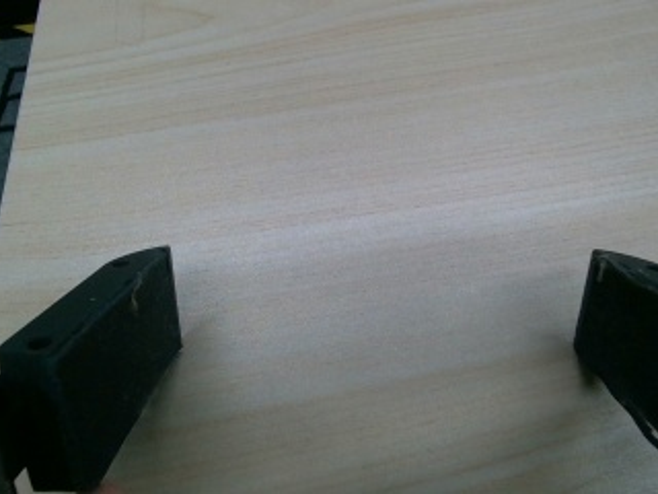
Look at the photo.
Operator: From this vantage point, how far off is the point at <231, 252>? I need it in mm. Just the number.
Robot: 110
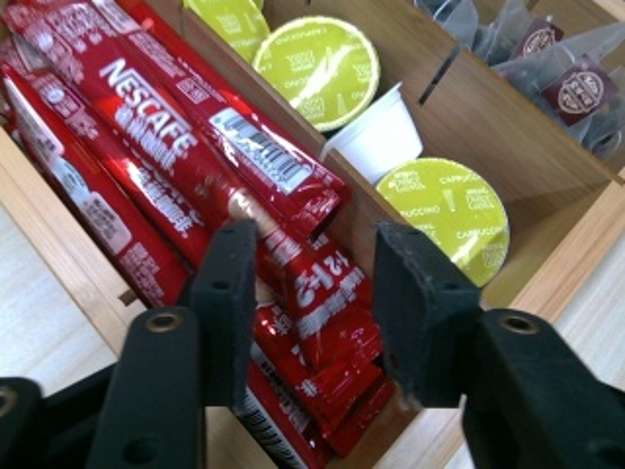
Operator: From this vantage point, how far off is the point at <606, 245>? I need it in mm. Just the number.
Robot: 136
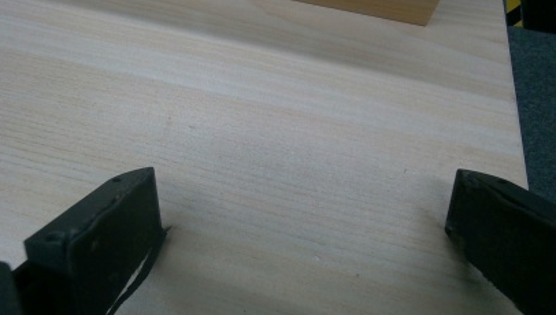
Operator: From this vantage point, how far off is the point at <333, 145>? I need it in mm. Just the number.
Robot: 114
